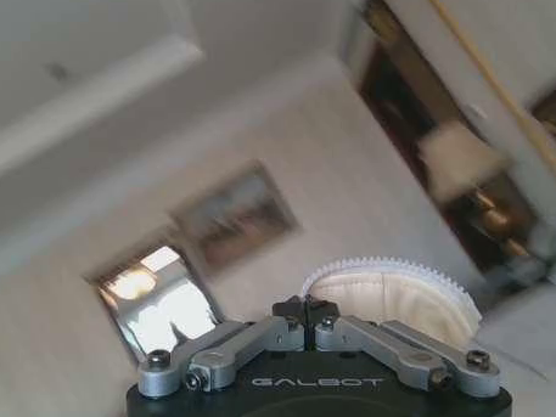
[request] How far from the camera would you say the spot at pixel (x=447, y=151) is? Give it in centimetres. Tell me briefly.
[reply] Its depth is about 231 cm.
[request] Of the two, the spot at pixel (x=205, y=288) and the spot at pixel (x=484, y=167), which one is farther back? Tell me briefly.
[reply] Probably the spot at pixel (x=205, y=288).
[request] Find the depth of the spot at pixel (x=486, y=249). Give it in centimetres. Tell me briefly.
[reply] 345 cm, roughly.
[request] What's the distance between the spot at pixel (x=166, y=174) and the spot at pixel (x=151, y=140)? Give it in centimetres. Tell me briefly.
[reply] 32 cm
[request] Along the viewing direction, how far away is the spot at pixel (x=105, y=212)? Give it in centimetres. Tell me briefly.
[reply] Roughly 369 cm from the viewpoint.
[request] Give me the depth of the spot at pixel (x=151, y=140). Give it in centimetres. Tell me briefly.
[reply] Looks like 354 cm.
